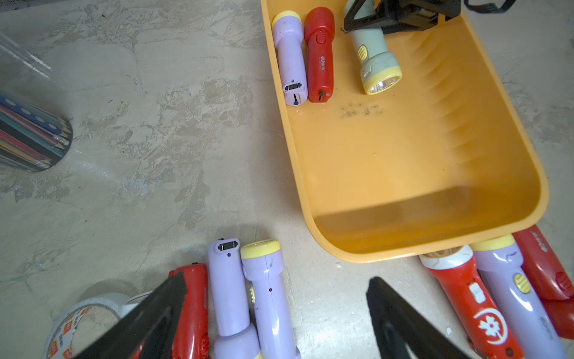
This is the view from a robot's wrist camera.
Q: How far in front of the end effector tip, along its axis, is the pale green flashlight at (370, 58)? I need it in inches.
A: 9.3 inches
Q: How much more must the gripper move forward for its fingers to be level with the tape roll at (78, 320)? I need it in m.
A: 0.068 meters
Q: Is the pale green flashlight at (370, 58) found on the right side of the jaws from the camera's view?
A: yep
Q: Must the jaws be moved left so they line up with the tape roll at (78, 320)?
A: yep
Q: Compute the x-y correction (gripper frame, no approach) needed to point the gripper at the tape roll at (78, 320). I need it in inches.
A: 8.9 inches to the left and 5.9 inches down
